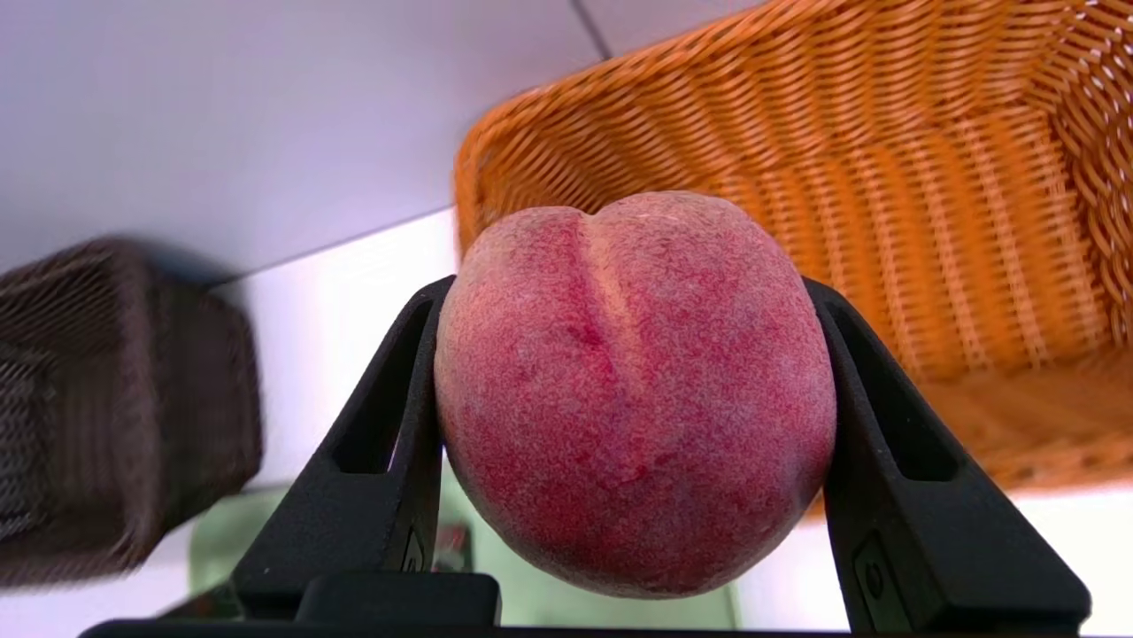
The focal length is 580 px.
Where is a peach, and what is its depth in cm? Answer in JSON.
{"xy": [635, 379], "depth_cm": 7.9}
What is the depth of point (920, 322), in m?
0.267
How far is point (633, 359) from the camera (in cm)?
8.0
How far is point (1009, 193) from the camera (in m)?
0.260
